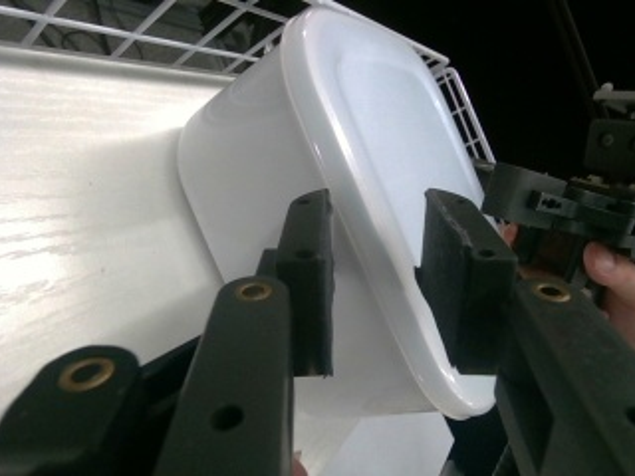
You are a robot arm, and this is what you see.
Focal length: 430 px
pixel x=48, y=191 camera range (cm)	30.2
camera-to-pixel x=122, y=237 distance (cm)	33.2
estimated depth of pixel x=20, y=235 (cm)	28.2
